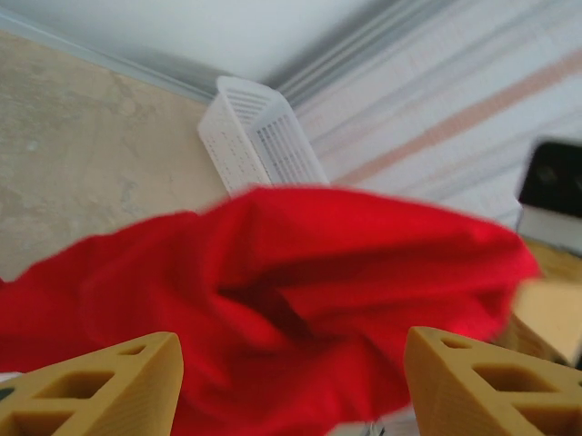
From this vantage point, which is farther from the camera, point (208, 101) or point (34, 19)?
point (208, 101)

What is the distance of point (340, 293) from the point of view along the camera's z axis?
0.441 ft

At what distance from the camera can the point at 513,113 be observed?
634 mm

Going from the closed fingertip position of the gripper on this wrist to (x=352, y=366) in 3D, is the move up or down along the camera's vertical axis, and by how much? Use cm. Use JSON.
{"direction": "down", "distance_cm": 2.1}

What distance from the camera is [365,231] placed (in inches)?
5.05

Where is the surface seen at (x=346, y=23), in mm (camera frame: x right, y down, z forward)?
(129, -425, 776)

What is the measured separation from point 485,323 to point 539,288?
0.029 meters

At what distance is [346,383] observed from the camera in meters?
0.127

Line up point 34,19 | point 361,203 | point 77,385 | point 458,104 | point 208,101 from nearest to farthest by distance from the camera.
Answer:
1. point 77,385
2. point 361,203
3. point 34,19
4. point 458,104
5. point 208,101

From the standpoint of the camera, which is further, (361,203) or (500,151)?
(500,151)

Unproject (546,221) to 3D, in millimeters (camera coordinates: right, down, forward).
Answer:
(150, 3, 203)

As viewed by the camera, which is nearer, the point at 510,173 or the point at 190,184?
the point at 190,184

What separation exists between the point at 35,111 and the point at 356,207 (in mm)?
432

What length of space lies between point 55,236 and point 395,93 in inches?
25.78

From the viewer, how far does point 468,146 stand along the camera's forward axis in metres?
0.671

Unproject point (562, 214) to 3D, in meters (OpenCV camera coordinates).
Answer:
(0.155, 0.000, 0.198)

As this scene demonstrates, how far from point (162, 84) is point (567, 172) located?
2.026ft

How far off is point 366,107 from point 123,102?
19.00 inches

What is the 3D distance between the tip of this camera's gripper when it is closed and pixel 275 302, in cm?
5.5

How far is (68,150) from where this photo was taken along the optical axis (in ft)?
1.370

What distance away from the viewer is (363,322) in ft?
0.435

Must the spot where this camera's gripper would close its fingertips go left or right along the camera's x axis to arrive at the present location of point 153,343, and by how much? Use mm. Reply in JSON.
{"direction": "left", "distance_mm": 32}

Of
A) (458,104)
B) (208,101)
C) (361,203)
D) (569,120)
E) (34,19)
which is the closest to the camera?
(361,203)

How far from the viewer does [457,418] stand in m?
0.067

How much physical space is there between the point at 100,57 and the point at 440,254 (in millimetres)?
576

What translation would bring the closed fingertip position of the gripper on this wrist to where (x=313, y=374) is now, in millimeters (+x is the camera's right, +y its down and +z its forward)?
(9, 24, 35)

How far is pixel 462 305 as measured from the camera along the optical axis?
0.133 m
